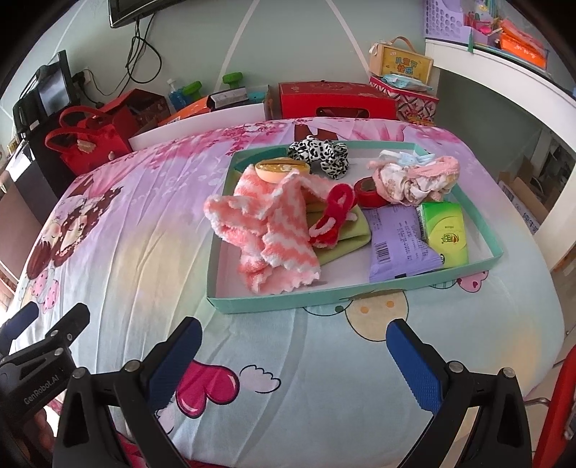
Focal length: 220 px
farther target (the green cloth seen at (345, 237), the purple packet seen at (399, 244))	green cloth
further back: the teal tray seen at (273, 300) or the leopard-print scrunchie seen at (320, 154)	leopard-print scrunchie
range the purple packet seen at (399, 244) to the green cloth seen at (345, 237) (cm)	5
